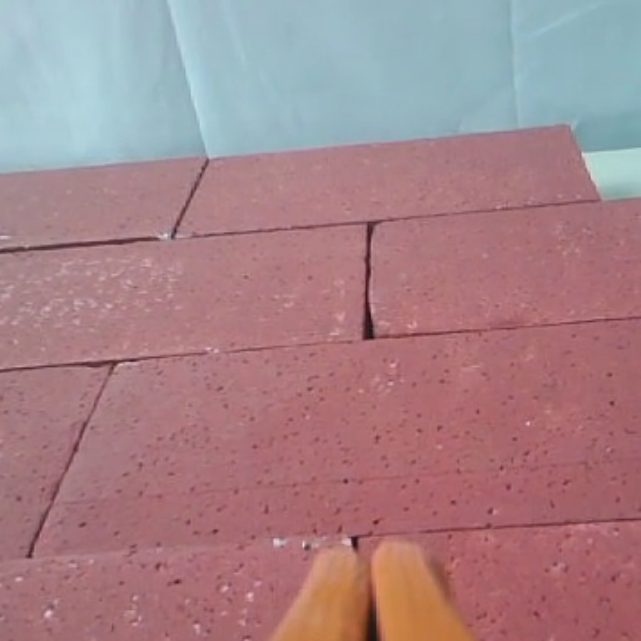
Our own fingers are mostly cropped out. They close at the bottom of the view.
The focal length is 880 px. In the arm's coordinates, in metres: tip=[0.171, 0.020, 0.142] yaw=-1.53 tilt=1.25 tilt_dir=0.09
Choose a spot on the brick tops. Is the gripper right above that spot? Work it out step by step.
Brick tops: pixel (384, 424)
Spot straight below the gripper: below the picture
Gap right in the picture ≈ -0.013 m
Gap up in the picture ≈ 0.179 m
Picture right, in the arm's axes = (cos(yaw), sin(yaw)) = (cos(-1.53), sin(-1.53)) = (0.041, -0.999)
Picture up, in the arm's axes = (-sin(yaw), cos(yaw)) = (0.999, 0.041)
Move = gap right * picture right + gap up * picture up = -0.013 * (0.041, -0.999) + 0.179 * (0.999, 0.041) = (0.178, 0.020) m
Target = tip + move = (0.171, 0.020) + (0.178, 0.020) = (0.349, 0.040) m
Distance to move = sqrt(0.178^2 + 0.020^2) = 0.179 m
Lined up (within 0.02 m)? 0.179 >= 0.02, so no
